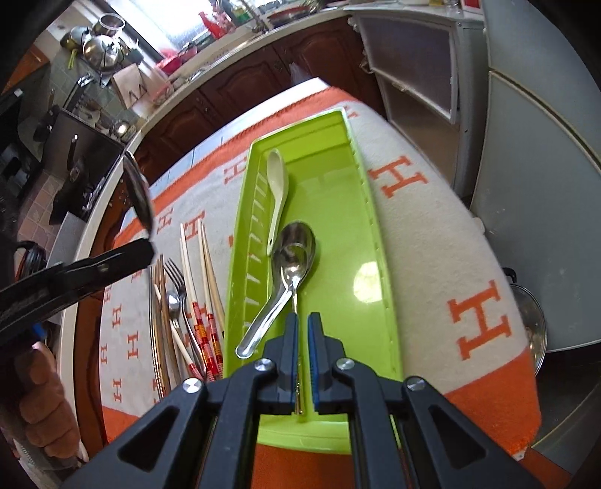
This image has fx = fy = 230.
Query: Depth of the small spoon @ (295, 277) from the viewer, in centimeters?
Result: approximately 19.2 centimeters
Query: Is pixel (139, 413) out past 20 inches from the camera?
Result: no
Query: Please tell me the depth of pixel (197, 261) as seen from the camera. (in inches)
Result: approximately 10.9 inches
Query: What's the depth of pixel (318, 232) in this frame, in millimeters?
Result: approximately 212 millimeters
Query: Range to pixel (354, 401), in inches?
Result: approximately 2.4 inches
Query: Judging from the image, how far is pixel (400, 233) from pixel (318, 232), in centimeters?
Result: approximately 7.5 centimeters
